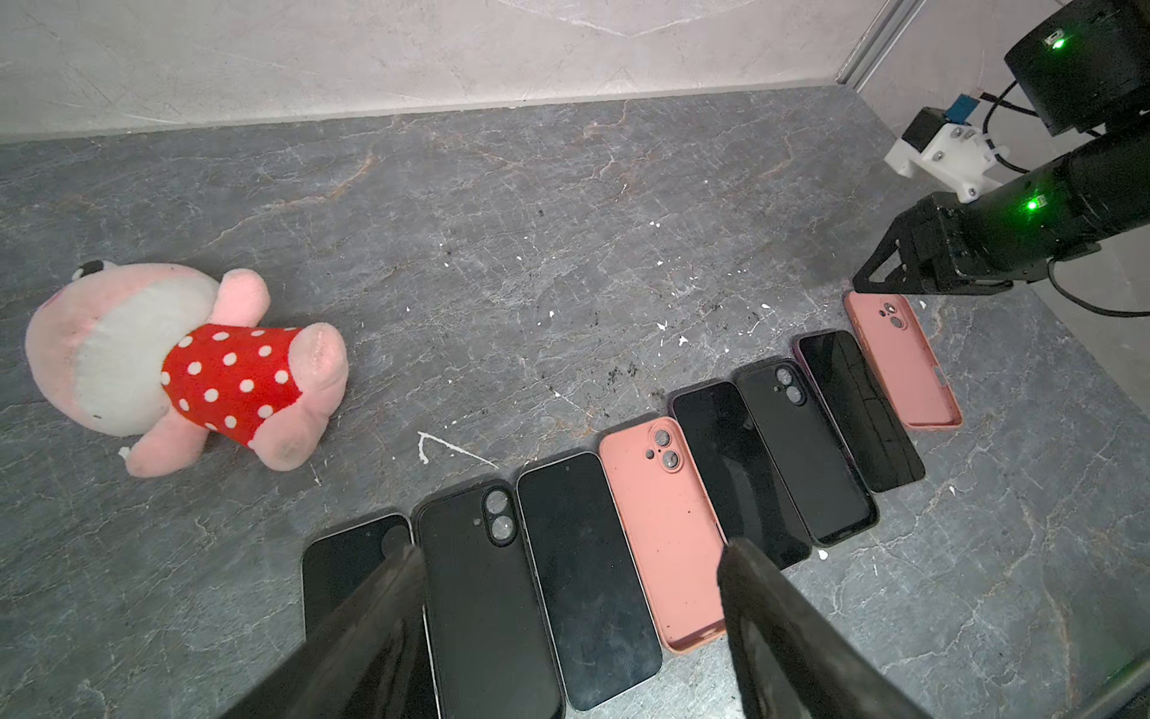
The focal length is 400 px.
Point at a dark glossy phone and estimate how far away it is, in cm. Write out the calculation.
Pixel: (604, 635)
Endpoints: (542, 594), (634, 565)
Apparent size = √((634 - 542)² + (594 - 565)²) = 96 px
True size ≈ 7.0 cm
Distance from the camera = focal length · true size / apparent size = 400 · 7.0 / 96 = 29.2 cm
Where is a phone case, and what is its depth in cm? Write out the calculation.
Pixel: (668, 517)
Endpoints: (631, 548), (717, 520)
Apparent size = √((717 - 631)² + (548 - 520)²) = 90 px
True size ≈ 7.4 cm
Distance from the camera = focal length · true size / apparent size = 400 · 7.4 / 90 = 32.9 cm
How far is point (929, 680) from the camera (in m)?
0.30
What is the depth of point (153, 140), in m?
0.42
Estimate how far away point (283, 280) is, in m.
0.37
